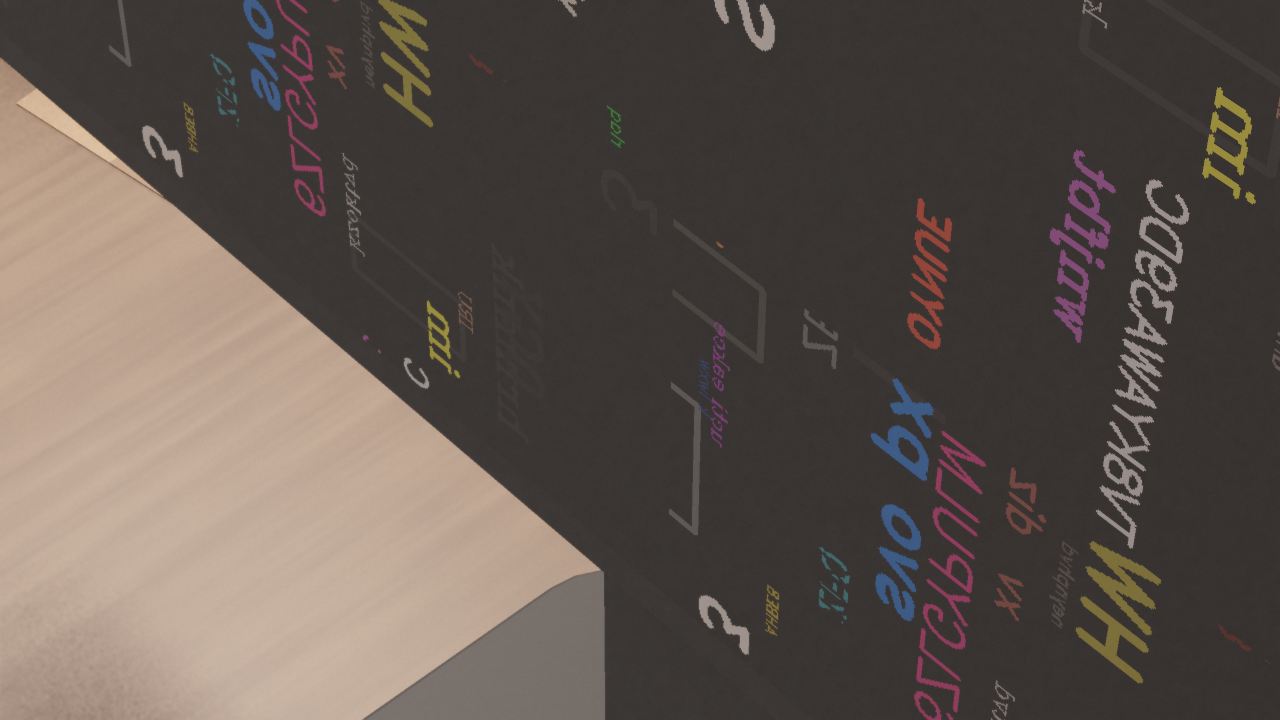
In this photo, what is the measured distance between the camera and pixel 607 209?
2.138ft

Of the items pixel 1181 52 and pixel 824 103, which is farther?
pixel 824 103

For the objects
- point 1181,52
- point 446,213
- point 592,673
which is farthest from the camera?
point 592,673

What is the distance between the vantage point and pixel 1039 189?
0.542 meters

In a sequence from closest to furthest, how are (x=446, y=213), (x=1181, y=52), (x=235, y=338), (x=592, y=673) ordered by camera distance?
1. (x=1181, y=52)
2. (x=446, y=213)
3. (x=592, y=673)
4. (x=235, y=338)

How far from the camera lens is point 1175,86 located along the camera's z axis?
50.3 cm

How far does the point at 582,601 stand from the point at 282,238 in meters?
0.178

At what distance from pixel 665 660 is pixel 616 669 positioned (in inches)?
0.98

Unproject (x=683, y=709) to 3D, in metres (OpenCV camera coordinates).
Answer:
(0.010, 0.078, 0.762)

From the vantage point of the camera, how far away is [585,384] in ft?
2.282

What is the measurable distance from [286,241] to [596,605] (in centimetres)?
17.9

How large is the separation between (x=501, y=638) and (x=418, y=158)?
0.231 meters

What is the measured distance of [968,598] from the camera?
623 mm

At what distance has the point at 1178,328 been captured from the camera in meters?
0.533

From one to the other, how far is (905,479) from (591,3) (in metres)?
0.103

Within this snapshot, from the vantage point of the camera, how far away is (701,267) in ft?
2.086

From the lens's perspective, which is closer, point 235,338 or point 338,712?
point 338,712

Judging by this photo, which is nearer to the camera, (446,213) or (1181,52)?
(1181,52)

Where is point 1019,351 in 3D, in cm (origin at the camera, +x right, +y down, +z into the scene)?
(6.3, -0.1, 57.0)

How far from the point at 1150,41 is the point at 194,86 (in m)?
0.318

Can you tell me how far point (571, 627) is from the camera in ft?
2.964

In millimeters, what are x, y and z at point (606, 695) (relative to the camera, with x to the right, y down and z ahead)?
(-8, 78, 789)

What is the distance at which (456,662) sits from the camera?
895 millimetres
